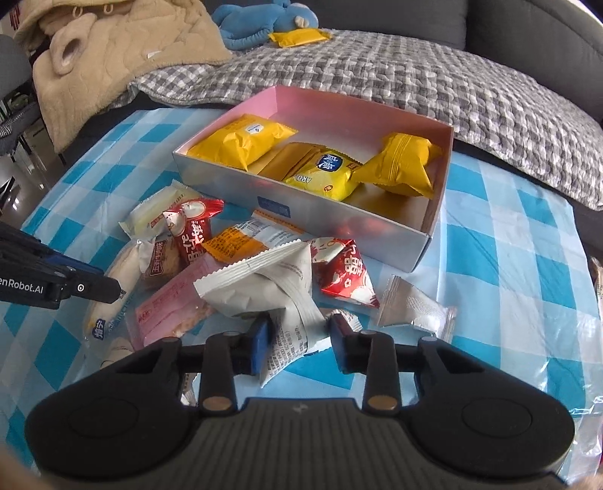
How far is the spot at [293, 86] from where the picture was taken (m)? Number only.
0.38
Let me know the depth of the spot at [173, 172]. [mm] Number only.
322
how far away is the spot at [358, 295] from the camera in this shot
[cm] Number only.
19
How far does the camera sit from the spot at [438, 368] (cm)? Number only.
7
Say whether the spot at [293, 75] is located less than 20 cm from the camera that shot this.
no
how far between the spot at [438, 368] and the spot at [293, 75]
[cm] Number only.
45
